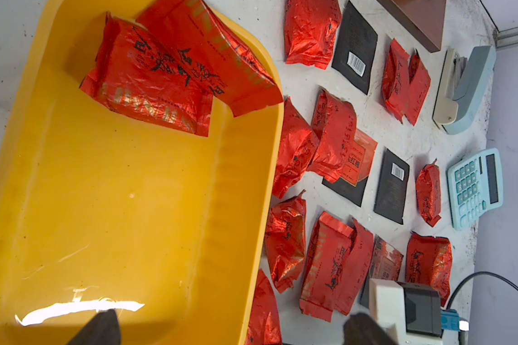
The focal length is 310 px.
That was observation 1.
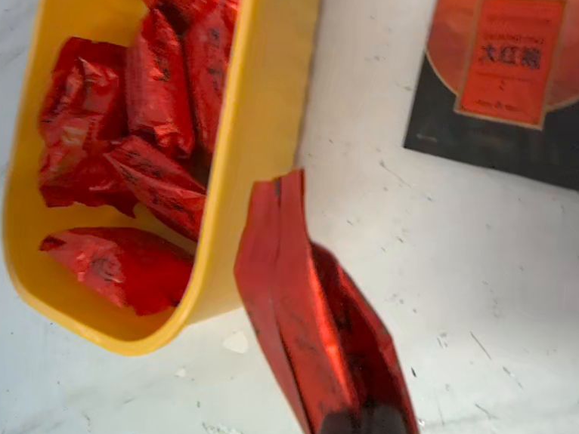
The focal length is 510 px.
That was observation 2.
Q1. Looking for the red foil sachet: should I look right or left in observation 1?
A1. left

